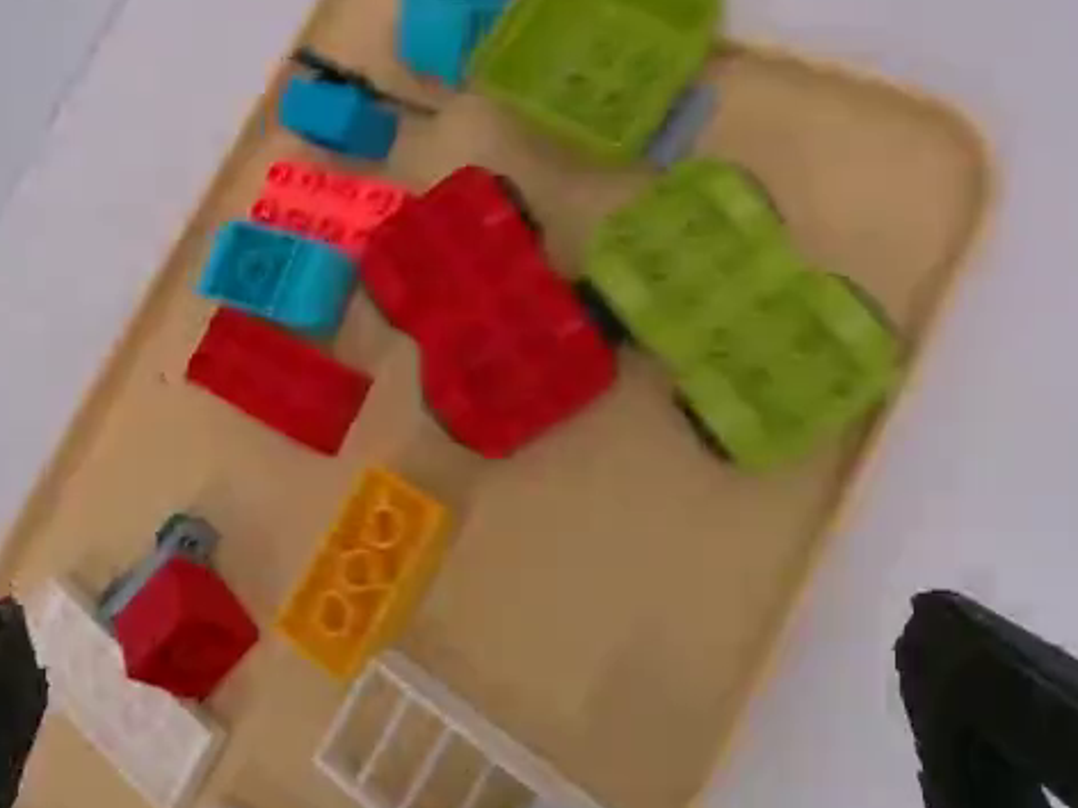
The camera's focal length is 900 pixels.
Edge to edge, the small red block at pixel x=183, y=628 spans 0.04 m.
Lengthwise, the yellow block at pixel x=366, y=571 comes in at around 0.07 m.
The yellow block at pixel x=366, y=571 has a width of 0.04 m.
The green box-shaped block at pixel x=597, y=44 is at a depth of 0.30 m.
